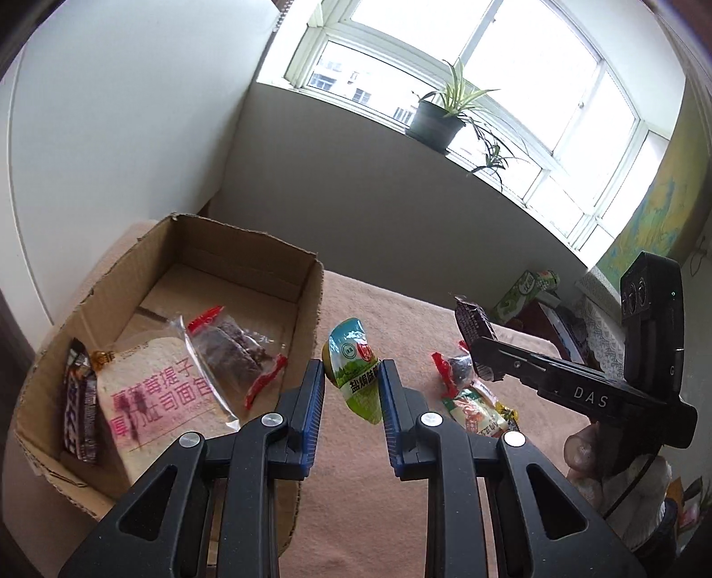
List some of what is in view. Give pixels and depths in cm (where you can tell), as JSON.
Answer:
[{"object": "cardboard box", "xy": [308, 312]}, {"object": "potted plant", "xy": [435, 120], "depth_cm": 61.7}]

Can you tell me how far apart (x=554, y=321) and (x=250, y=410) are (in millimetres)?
1089

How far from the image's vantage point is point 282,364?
21.9 centimetres

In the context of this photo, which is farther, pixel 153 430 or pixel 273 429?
pixel 153 430

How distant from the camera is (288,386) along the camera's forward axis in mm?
194

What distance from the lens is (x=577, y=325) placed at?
99.0 cm

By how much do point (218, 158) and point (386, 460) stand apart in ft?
2.26

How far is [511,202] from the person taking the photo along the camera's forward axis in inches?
30.50

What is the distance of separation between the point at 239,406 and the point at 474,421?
9.49 inches

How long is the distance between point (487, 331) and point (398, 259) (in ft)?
2.38

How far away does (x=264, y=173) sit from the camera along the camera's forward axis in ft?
2.19

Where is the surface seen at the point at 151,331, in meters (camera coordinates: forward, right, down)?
(0.188, -0.177, 0.035)

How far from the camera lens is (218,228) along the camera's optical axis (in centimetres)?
24.4

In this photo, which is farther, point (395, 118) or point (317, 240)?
point (395, 118)

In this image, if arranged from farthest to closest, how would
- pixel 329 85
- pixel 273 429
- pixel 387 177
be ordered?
pixel 329 85
pixel 387 177
pixel 273 429

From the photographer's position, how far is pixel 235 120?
546mm

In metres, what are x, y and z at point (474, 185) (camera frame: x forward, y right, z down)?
(0.734, 0.356, -0.314)

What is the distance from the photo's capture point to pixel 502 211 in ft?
2.60
